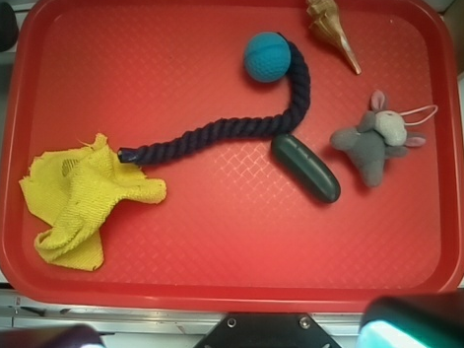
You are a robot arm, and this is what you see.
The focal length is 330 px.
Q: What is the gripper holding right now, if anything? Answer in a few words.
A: Nothing
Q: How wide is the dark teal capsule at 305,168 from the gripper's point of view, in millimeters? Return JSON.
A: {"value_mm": 24}
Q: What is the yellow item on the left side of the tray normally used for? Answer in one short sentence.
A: It looks like a cloth, which is normally used for wiping or cleaning surfaces.
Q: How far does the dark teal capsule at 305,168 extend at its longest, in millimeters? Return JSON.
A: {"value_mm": 72}
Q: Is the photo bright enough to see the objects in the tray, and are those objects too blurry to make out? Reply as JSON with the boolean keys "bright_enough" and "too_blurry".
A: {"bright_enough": true, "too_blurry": false}
